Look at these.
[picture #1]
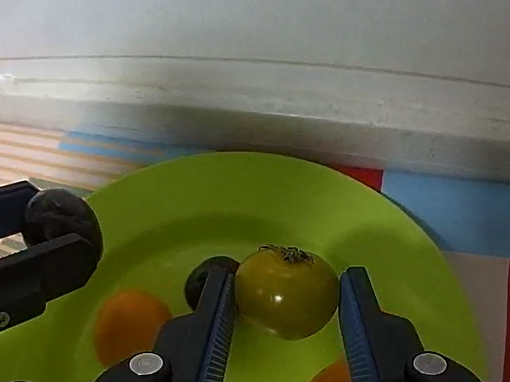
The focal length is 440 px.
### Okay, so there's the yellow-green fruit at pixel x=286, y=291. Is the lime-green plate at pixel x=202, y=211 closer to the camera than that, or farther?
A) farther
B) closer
A

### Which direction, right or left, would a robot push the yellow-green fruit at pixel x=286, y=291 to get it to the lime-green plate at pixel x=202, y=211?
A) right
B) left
B

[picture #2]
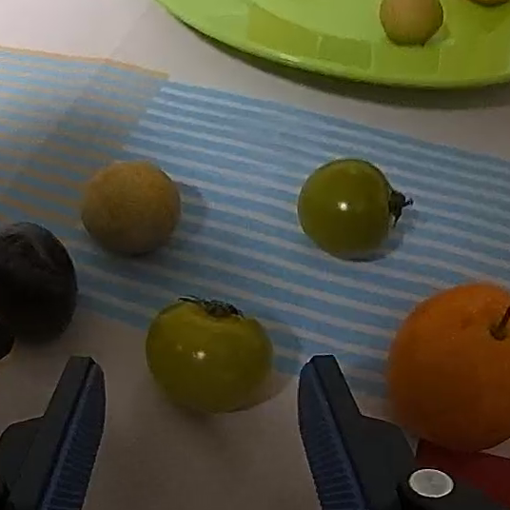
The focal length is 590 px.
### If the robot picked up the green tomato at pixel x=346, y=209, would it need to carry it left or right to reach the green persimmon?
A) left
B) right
A

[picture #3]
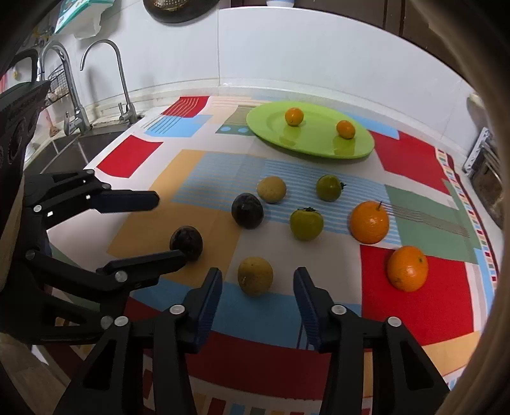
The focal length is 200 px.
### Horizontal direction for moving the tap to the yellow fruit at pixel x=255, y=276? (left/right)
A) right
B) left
A

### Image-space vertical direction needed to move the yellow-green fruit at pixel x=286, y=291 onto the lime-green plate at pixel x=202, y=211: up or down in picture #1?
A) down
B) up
B

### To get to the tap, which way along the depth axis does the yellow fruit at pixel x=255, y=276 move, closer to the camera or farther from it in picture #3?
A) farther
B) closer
A

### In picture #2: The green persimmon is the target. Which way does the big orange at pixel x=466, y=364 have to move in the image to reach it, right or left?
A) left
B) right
A

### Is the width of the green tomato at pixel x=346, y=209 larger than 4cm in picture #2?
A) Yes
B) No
B

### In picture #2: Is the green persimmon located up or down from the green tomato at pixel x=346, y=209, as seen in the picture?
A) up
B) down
B

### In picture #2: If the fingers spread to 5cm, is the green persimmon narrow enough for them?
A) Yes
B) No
A

